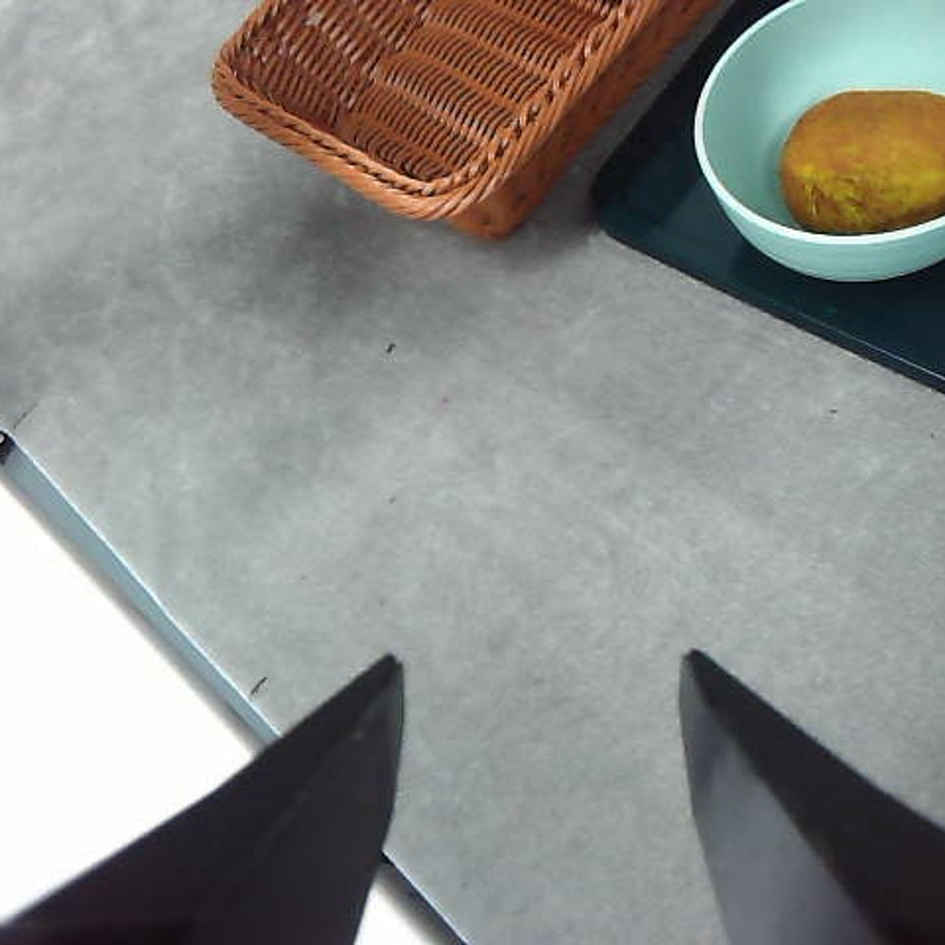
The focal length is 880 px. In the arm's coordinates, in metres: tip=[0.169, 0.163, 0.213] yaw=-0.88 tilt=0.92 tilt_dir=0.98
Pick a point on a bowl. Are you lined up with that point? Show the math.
Bowl: at (753, 99)
Where the gripper would land, going straight down: (748, 836)
Error right in the picture: about 0.036 m
Error up in the picture: about 0.261 m
Picture right, in the arm's axes = (cos(yaw), sin(yaw)) = (cos(-0.88), sin(-0.88)) = (0.637, -0.771)
Picture up, in the arm's axes = (-sin(yaw), cos(yaw)) = (0.771, 0.637)
Move = error right * picture right + error up * picture up = 0.036 * (0.637, -0.771) + 0.261 * (0.771, 0.637) = (0.224, 0.139) m
New position = tip + move = (0.169, 0.163) + (0.224, 0.139) = (0.393, 0.302) m
Distance to move = sqrt(0.224^2 + 0.139^2) = 0.264 m
Lined up (within 0.02 m)? 0.264 >= 0.02, so no
